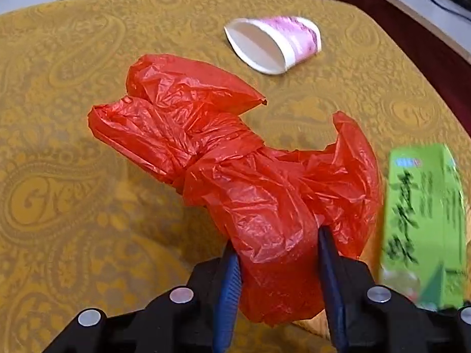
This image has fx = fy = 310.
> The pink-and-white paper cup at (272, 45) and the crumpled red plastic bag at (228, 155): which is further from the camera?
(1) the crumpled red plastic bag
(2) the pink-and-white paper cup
(2)
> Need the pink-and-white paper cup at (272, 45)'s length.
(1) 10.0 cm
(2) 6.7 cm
(1)
